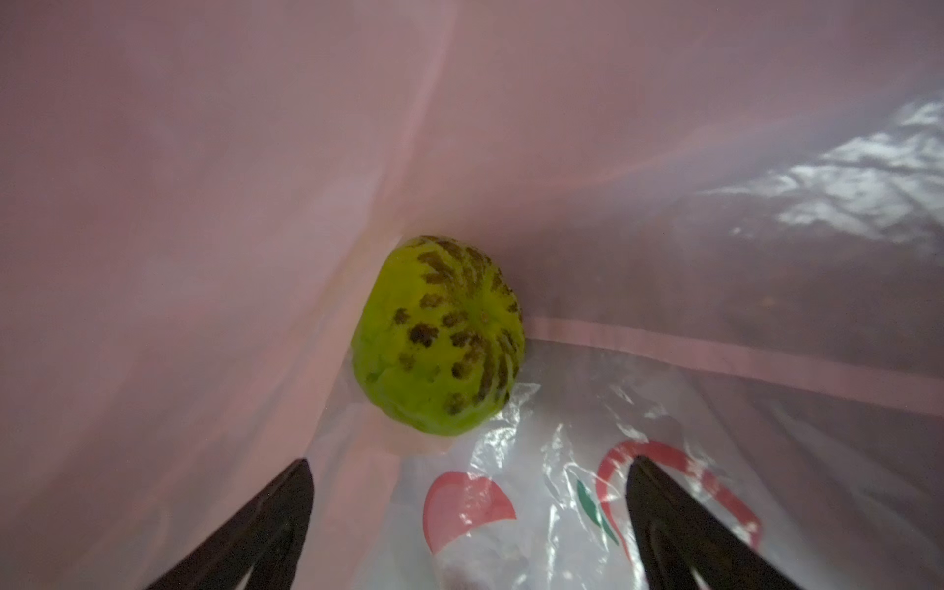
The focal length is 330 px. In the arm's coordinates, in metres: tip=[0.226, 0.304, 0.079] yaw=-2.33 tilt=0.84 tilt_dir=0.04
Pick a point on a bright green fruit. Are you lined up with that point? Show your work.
Bright green fruit: pixel (437, 345)
Going straight down, the gripper lands at: (555, 419)
Offset right in the image ~ -0.029 m
Offset up in the image ~ 0.032 m
Image right, in the arm's axes = (cos(yaw), sin(yaw)) = (cos(-2.33), sin(-2.33)) = (-0.688, -0.725)
Image up, in the arm's axes = (-sin(yaw), cos(yaw)) = (0.725, -0.688)
Move = offset right * image right + offset up * image up = -0.029 * (-0.688, -0.725) + 0.032 * (0.725, -0.688) = (0.043, -0.001) m
Target = tip + move = (0.226, 0.304) + (0.043, -0.001) = (0.269, 0.303) m
Distance to move = sqrt(0.043**2 + (-0.001)**2) = 0.043 m
Lined up (within 0.02 m)? 0.043 >= 0.02, so no
